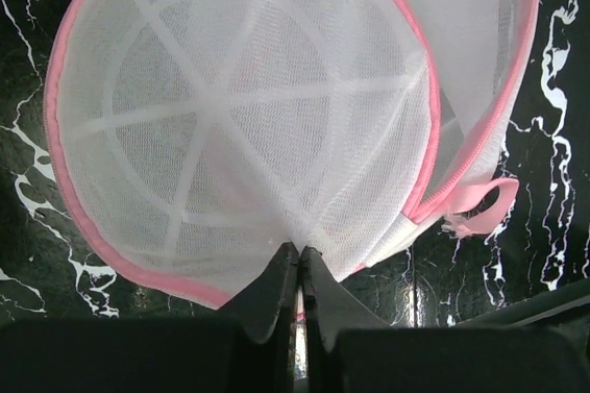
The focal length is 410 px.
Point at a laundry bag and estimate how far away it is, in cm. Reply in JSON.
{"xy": [250, 98], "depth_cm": 14.3}
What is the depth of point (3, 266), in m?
0.22
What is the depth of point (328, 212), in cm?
14.4
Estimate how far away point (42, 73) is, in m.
0.20
